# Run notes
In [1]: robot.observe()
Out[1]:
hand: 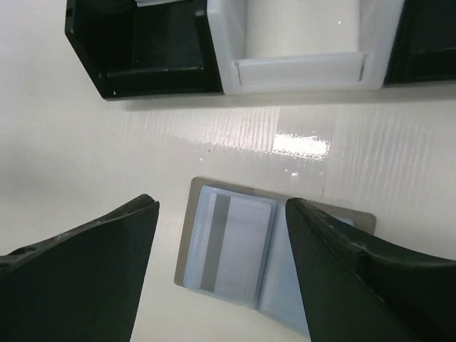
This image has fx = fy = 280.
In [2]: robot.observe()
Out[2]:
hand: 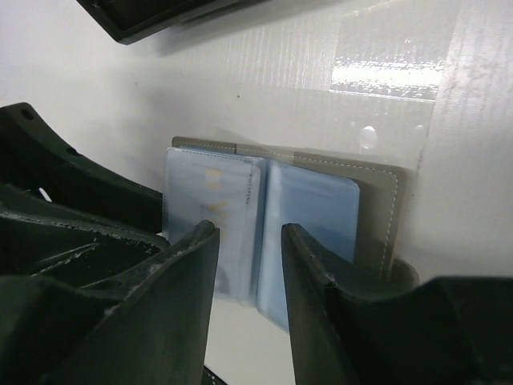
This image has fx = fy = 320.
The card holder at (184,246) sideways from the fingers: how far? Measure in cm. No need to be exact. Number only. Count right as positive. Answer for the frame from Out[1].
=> -4
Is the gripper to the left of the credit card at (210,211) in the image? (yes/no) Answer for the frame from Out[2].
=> no
